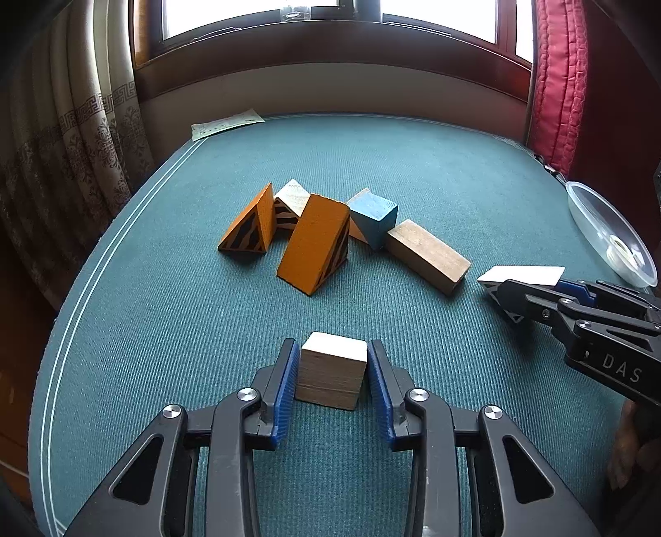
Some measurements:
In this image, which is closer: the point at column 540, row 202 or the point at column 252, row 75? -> the point at column 540, row 202
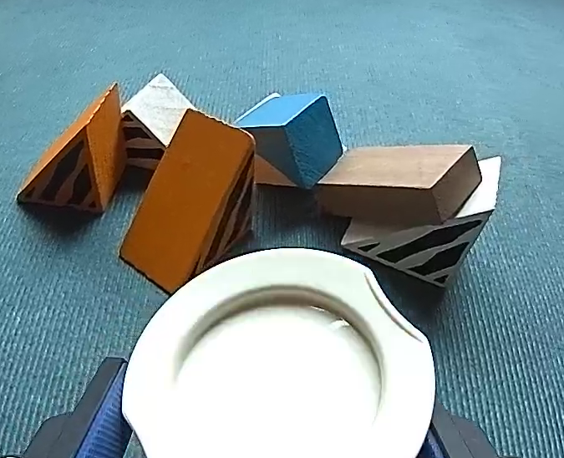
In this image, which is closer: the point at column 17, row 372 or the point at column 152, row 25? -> the point at column 17, row 372
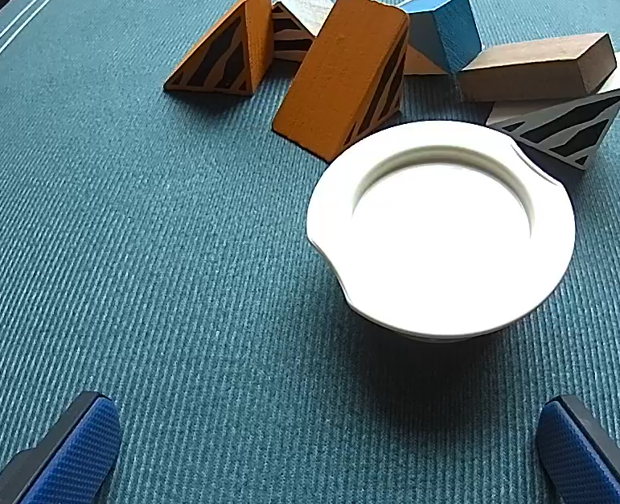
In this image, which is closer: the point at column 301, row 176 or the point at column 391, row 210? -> the point at column 391, row 210
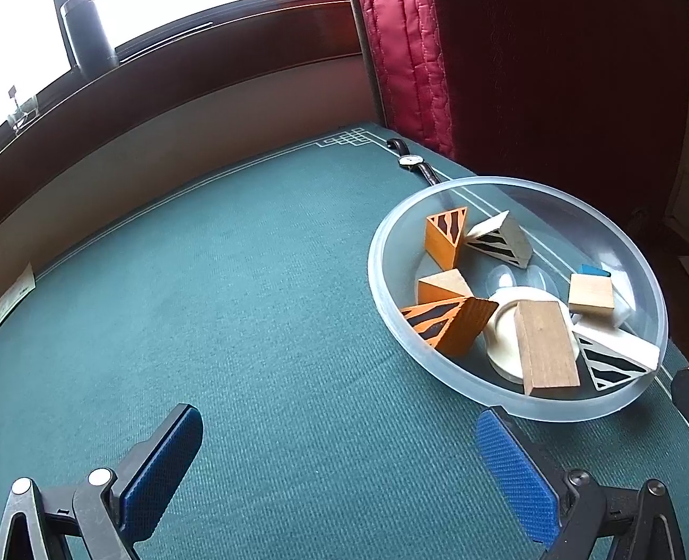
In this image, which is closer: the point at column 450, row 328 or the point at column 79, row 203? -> the point at column 450, row 328
